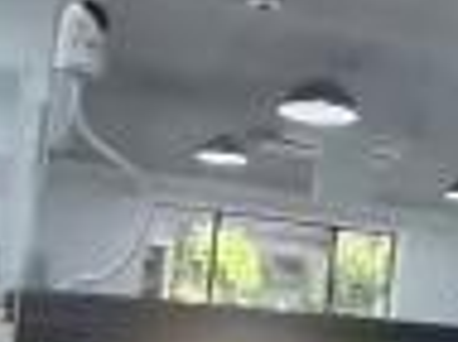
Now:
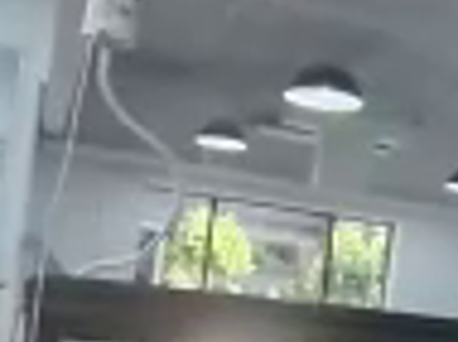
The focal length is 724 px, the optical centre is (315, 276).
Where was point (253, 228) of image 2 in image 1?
[261, 242]
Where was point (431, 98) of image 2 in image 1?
[428, 108]
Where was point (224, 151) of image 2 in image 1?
[225, 166]
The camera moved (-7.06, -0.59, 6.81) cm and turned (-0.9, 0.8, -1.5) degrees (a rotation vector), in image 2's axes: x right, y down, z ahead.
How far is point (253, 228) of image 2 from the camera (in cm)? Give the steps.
Match in image 1: (261, 242)
Lens distortion: small
Corrected for the turn = (261, 242) rotated by (0.9, -0.8, 1.5) degrees = (252, 229)
Disparity in x = 252 - 253 = -1 px, too small to triangulate
Depth ~ 601.4 cm
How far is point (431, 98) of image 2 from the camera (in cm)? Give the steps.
Match in image 1: (428, 108)
Lens distortion: small
Corrected for the turn = (428, 108) rotated by (0.9, -0.8, 1.5) degrees = (423, 99)
Disparity in x = 423 - 431 = -8 px, too small to triangulate
Depth ~ 623.7 cm
